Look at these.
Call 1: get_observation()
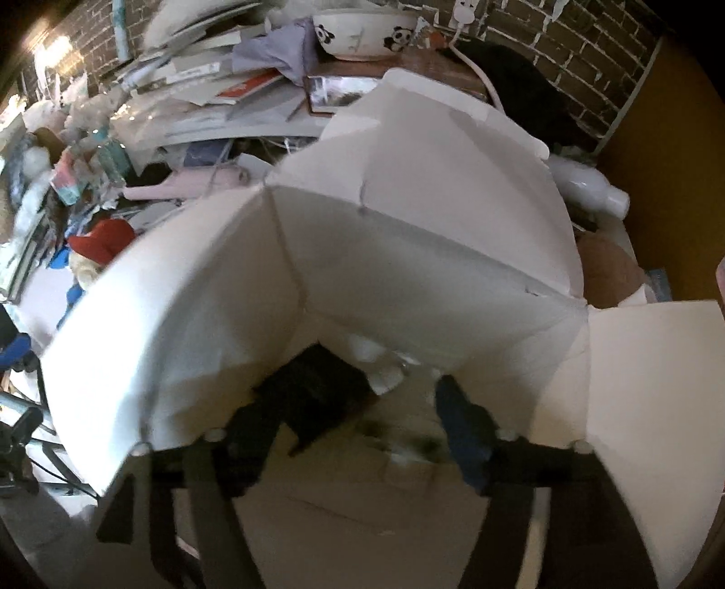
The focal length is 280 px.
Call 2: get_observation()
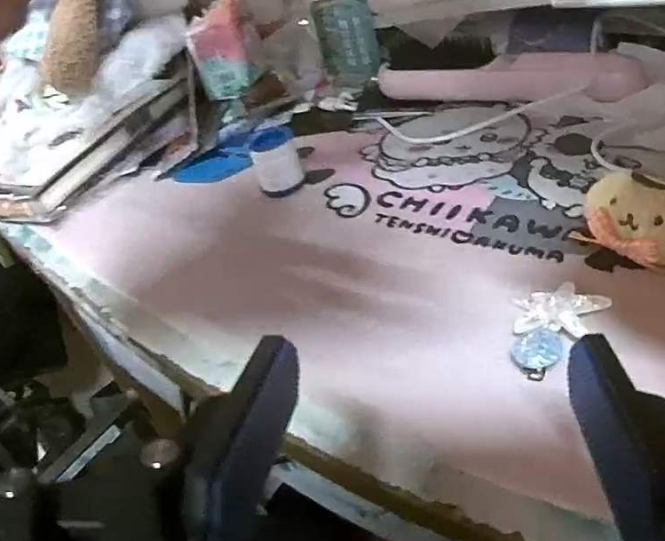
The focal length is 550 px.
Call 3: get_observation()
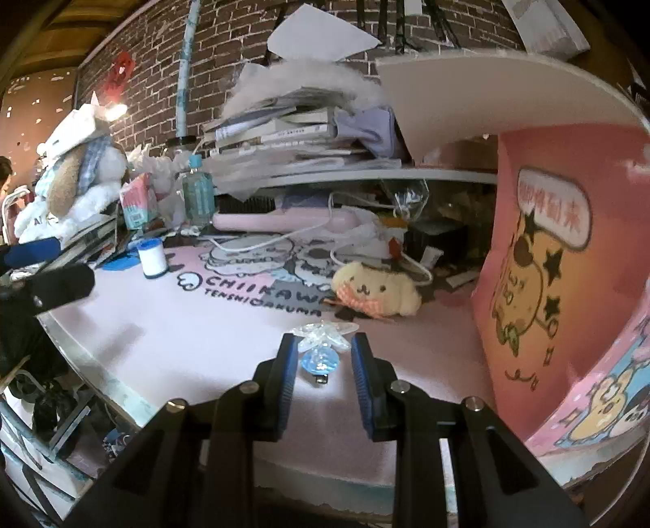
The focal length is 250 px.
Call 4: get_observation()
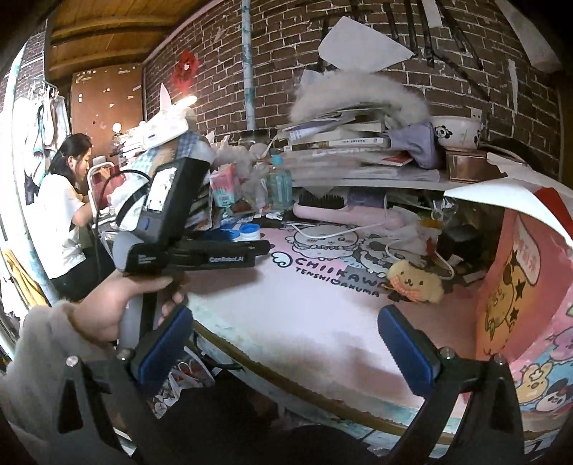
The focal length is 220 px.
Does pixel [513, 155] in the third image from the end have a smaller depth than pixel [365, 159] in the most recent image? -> yes
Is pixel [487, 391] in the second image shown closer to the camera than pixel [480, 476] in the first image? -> no
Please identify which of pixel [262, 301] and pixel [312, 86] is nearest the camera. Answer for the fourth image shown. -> pixel [262, 301]
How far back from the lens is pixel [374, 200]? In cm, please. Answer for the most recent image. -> 37 centimetres
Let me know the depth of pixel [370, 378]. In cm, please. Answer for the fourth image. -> 13 centimetres
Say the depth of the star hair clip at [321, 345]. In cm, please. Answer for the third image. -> 13 centimetres
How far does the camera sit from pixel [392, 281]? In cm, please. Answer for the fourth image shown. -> 21 centimetres
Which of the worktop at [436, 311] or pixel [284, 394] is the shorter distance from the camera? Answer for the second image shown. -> pixel [284, 394]
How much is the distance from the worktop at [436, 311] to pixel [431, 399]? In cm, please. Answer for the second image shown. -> 5 centimetres
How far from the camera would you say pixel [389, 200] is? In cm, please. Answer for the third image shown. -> 38 centimetres
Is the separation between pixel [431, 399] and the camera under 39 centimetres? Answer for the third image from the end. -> yes
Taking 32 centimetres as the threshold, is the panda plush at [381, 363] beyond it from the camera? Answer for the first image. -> no
